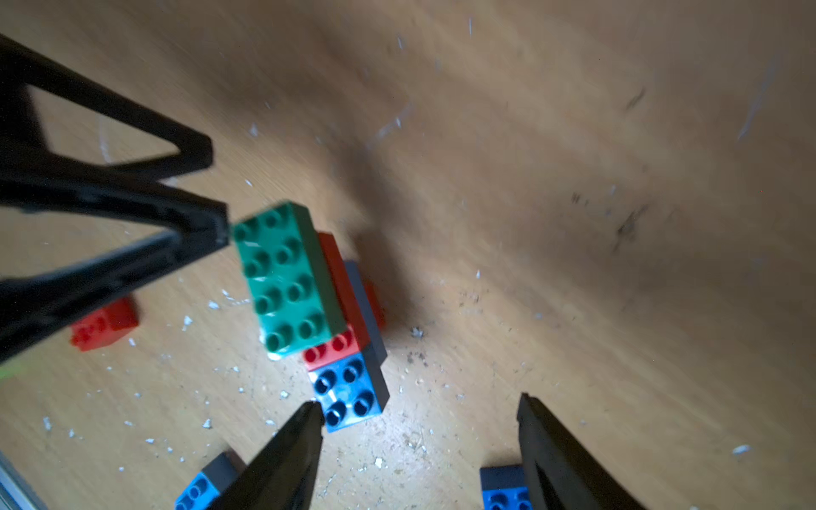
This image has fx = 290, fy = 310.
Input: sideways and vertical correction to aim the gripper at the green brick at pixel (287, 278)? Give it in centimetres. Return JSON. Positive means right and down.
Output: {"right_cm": -5.6, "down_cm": -2.1}
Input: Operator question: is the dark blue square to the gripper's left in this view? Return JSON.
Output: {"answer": true}
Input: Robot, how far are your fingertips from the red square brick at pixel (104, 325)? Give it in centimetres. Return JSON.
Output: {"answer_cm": 26.4}
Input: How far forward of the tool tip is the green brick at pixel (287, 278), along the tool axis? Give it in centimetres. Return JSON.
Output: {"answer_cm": 4.8}
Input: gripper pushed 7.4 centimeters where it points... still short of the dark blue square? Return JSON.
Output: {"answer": false}
